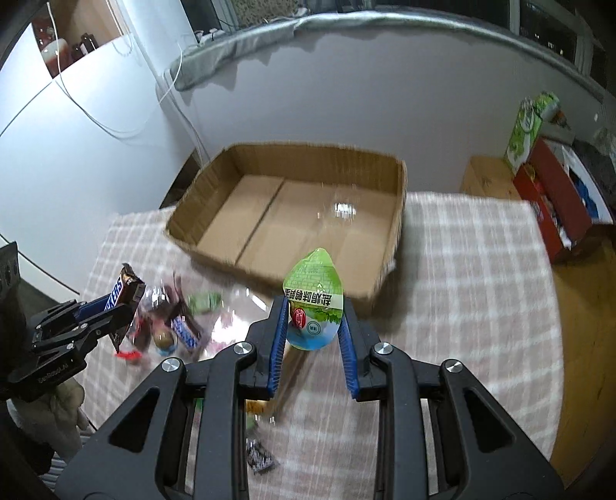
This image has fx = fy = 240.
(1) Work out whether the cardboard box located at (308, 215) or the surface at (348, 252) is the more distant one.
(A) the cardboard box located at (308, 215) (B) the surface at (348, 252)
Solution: (A) the cardboard box located at (308, 215)
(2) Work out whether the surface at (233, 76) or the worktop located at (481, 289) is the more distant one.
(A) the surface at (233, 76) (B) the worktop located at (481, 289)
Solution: (A) the surface at (233, 76)
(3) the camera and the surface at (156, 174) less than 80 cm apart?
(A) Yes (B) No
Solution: (A) Yes
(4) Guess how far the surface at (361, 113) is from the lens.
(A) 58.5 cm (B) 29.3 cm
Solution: (A) 58.5 cm
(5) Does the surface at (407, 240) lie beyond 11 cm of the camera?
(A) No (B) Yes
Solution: (B) Yes
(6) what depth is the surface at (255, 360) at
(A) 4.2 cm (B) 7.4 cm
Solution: (B) 7.4 cm
